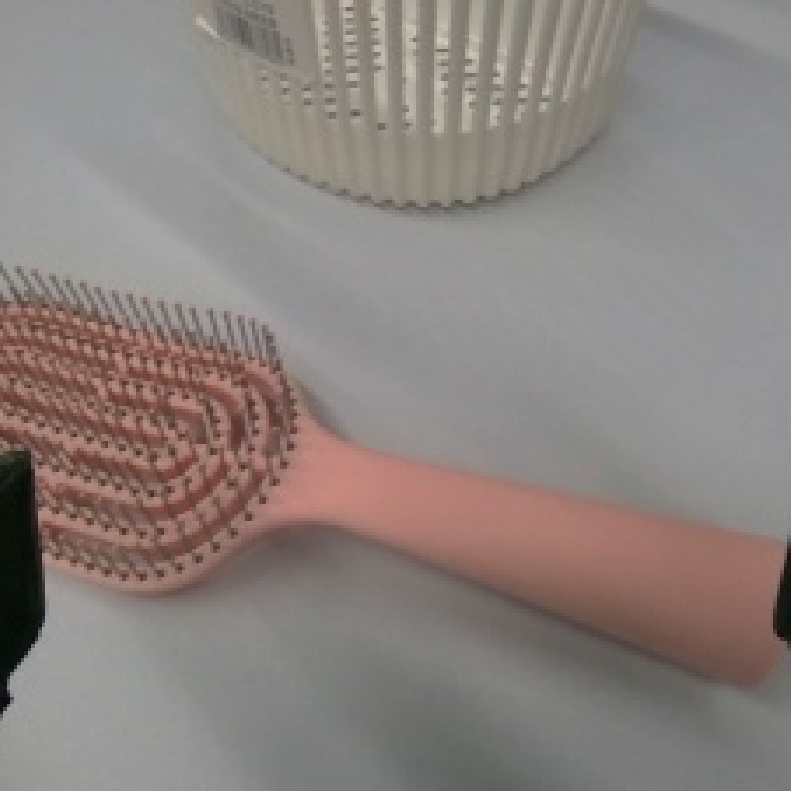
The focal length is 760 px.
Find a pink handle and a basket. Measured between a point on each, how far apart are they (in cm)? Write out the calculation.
Pink handle: at (663, 582), depth ≈ 15.0 cm
Basket: at (421, 103), depth ≈ 20.4 cm
Offset in the image plane ≈ 12.4 cm
Depth offset = 20.4 - 15.0 = 5.4 cm
Straight-line distance = √(offset in the image plane² + depth offset²) = √(12.4² + 5.4²) = 13.5 cm
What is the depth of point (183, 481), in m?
0.183
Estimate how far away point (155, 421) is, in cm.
19.5
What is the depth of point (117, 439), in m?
0.193
